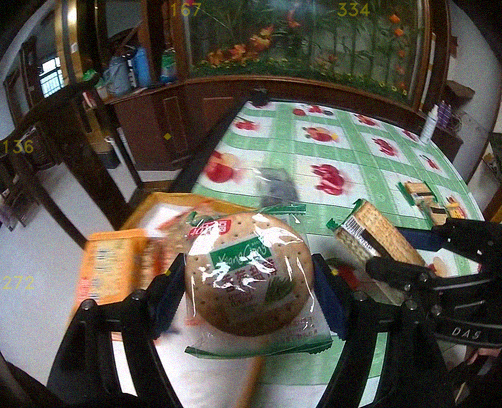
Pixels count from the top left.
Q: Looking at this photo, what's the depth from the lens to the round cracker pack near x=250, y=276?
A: 96mm
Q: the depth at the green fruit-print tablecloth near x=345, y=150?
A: 394mm
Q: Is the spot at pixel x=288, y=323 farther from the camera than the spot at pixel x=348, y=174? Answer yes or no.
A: No
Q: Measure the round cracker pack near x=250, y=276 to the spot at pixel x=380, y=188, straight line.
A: 341mm
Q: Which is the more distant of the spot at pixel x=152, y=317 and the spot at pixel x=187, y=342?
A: The spot at pixel x=187, y=342
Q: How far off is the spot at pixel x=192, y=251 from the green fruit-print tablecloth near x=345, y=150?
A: 416mm
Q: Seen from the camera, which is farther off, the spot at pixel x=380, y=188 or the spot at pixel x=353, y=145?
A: The spot at pixel x=353, y=145
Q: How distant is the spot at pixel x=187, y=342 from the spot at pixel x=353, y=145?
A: 510mm
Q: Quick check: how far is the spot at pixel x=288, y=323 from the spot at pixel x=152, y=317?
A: 71mm
